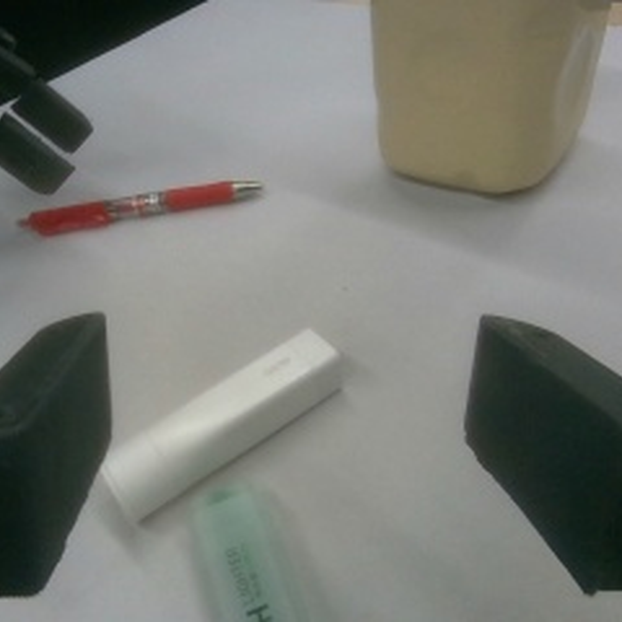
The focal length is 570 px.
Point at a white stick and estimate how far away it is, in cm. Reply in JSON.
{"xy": [231, 415], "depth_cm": 18.6}
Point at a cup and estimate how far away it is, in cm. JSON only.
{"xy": [485, 84], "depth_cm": 23.0}
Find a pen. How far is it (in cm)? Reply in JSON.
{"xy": [136, 203], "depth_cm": 32.4}
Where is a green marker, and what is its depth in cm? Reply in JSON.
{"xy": [255, 563], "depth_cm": 15.5}
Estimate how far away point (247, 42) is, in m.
0.49
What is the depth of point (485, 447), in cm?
9.5
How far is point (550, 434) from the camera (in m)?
0.08
